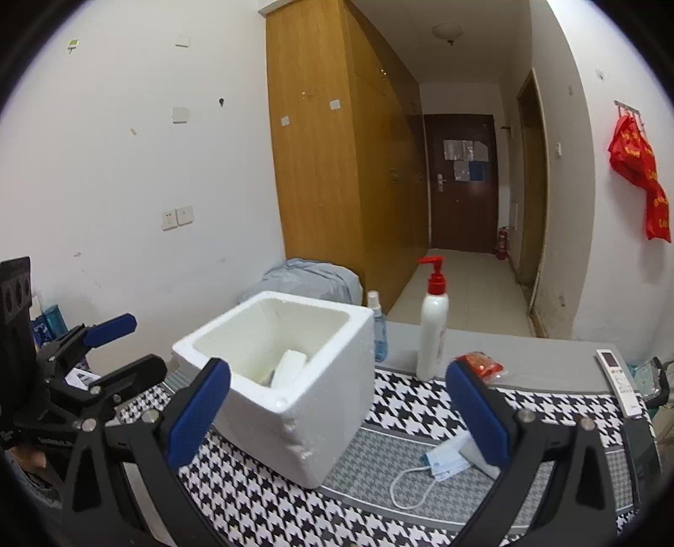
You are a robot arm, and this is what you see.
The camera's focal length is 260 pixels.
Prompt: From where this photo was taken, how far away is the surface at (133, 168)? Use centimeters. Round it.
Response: roughly 76 cm

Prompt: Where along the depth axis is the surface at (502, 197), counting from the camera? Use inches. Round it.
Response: roughly 115 in

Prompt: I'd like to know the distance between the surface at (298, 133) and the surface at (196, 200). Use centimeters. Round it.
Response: roughly 74 cm

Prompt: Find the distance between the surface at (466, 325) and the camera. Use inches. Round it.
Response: roughly 71 in

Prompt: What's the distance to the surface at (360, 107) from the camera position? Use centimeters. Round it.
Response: roughly 126 cm

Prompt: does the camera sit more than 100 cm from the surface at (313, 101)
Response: yes

